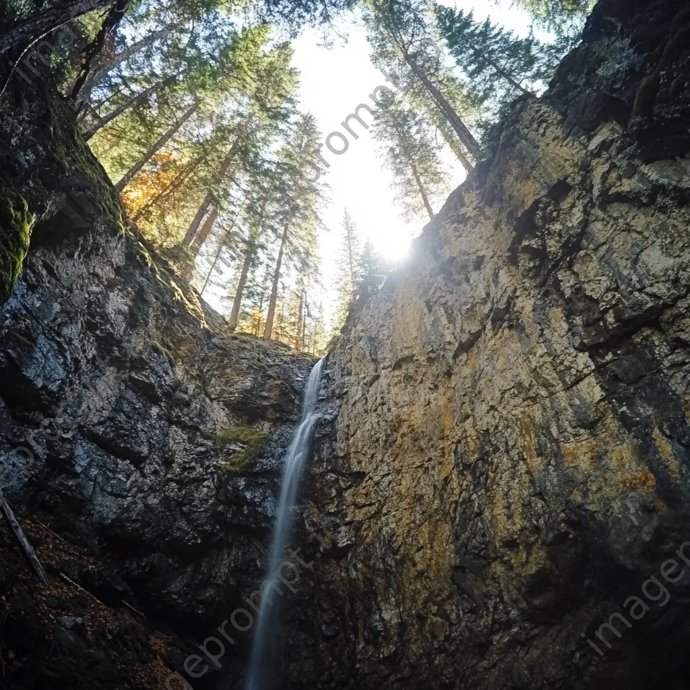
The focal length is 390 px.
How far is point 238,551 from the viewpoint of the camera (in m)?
10.6

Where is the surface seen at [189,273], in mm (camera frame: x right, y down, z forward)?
(-6461, -2944, 16281)

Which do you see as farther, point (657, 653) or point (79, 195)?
point (79, 195)

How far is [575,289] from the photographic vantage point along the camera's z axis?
767 cm

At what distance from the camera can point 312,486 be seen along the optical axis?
11.1 meters

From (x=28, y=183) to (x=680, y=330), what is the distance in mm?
12253

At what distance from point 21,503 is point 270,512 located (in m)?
5.59

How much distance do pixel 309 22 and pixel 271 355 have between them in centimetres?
1161

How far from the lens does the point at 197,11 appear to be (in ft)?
49.7

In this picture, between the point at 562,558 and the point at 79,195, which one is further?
the point at 79,195

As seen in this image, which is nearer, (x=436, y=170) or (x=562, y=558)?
(x=562, y=558)

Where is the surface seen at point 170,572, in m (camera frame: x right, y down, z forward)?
(-4.36, 5.68, 9.81)

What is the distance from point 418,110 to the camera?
1961 centimetres

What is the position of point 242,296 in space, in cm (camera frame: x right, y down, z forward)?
(-516, -242, 1975)

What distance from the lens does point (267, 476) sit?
11586mm

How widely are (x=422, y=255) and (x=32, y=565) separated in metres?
11.9

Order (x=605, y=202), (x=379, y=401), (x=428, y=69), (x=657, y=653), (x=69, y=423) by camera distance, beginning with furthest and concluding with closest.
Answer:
(x=428, y=69)
(x=379, y=401)
(x=69, y=423)
(x=605, y=202)
(x=657, y=653)

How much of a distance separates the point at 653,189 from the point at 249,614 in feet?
41.9

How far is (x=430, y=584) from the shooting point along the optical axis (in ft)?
27.0

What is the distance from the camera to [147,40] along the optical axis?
1570 centimetres

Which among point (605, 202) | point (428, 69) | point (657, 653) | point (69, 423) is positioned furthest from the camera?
point (428, 69)

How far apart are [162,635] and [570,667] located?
27.6ft

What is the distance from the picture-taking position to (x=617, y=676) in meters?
5.96
